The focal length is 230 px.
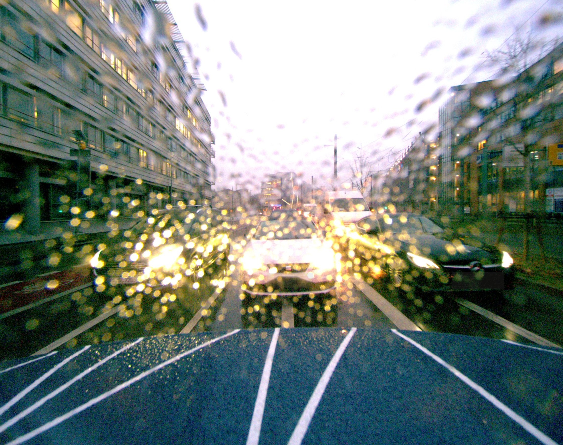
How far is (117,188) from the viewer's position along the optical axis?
18.8 m

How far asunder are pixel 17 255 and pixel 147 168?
1397 cm

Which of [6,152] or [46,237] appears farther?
[46,237]

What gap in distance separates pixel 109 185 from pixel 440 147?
7638cm

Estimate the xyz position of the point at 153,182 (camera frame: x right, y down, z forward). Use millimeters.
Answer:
(-12743, -4029, 22317)

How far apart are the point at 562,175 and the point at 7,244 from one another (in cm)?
4008

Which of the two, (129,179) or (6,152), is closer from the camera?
(6,152)

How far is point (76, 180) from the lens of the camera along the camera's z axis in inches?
431

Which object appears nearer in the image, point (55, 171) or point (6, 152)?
point (6, 152)

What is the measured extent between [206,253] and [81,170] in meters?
10.3

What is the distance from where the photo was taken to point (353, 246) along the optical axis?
258 inches

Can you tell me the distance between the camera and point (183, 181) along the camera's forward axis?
31363 mm

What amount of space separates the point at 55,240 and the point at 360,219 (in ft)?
52.5

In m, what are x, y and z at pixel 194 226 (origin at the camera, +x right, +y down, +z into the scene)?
(-2.06, 0.10, 5.37)

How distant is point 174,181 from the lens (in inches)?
1086

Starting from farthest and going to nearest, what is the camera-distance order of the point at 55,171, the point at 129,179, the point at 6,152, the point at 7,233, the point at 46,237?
the point at 129,179 > the point at 55,171 > the point at 46,237 > the point at 7,233 > the point at 6,152

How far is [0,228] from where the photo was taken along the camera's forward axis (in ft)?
33.7

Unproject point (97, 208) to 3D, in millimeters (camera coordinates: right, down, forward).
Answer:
(-13739, -1056, 16659)

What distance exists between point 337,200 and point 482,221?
18.9 meters

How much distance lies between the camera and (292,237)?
5.88m

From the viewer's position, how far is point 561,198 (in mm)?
31483

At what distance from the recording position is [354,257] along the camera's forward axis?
6872 millimetres

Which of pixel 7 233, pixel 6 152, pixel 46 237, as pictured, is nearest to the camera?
pixel 6 152
